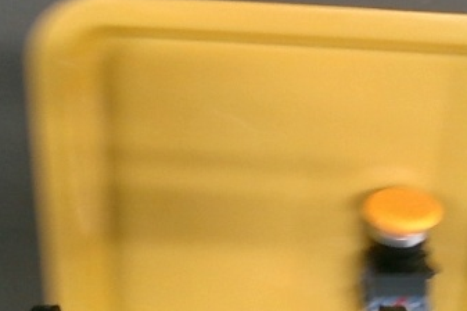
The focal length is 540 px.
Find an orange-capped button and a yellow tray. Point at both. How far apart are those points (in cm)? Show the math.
Orange-capped button: at (394, 210), depth ≈ 28.6 cm
Yellow tray: at (211, 136), depth ≈ 30.2 cm
Difference in the image plane ≈ 10.6 cm
Depth difference = 30.2 − 28.6 = 1.6 cm
Total distance = √(difference in the image plane² + depth difference²) = √(10.6² + 1.6²) = 10.7 cm
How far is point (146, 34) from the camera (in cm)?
28.1
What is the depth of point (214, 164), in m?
0.307
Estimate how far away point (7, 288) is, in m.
0.345
